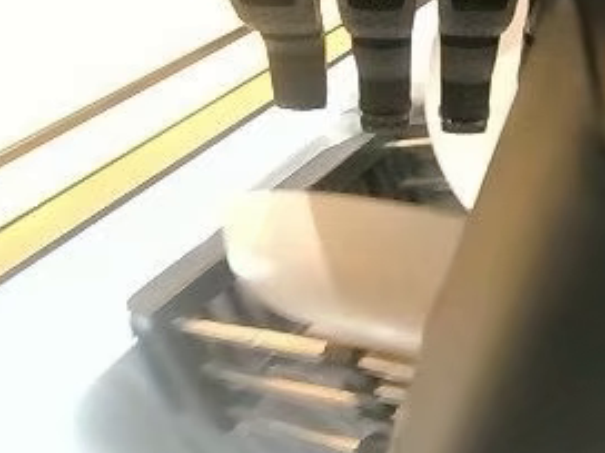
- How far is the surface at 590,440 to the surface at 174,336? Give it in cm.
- 36.7 cm
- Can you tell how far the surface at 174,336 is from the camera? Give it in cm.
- 41.3 cm
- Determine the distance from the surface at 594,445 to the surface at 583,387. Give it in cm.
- 0.7 cm
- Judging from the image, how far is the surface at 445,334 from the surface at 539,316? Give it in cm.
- 1.5 cm
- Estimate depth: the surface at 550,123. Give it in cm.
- 5.3 cm
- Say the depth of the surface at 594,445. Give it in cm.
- 6.0 cm
